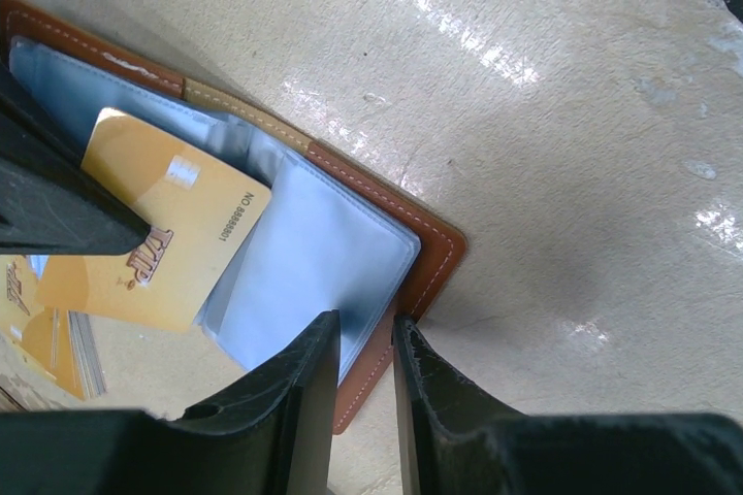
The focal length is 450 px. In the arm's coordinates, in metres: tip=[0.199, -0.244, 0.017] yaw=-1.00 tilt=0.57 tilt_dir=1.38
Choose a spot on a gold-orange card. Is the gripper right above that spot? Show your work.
Gold-orange card: at (167, 232)
Where the gripper would land: (366, 322)
Gap right in the picture: about -0.069 m
Gap up in the picture: about 0.025 m
Picture right, in the arm's axes = (cos(yaw), sin(yaw)) = (cos(-1.00), sin(-1.00)) = (0.540, -0.841)
Picture up, in the arm's axes = (-sin(yaw), cos(yaw)) = (0.841, 0.540)
Move = gap right * picture right + gap up * picture up = -0.069 * (0.540, -0.841) + 0.025 * (0.841, 0.540) = (-0.016, 0.072) m
Target = tip + move = (0.199, -0.244) + (-0.016, 0.072) = (0.183, -0.172) m
Distance to move = sqrt((-0.016)^2 + 0.072^2) = 0.074 m
Lined up (within 0.02 m)? 0.074 >= 0.02, so no
